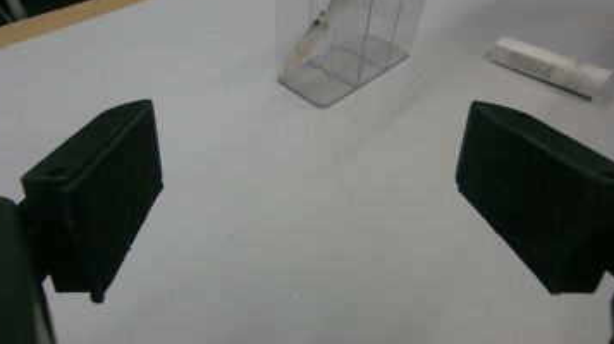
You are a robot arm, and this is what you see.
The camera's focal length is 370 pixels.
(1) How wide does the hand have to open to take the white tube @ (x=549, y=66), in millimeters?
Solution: roughly 26 mm
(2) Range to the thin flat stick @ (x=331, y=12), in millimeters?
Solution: Approximately 257 mm.
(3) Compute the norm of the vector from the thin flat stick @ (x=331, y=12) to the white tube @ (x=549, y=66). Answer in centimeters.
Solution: It comes to 21.0 cm.
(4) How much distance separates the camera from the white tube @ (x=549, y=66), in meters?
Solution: Roughly 0.322 m from the viewpoint.
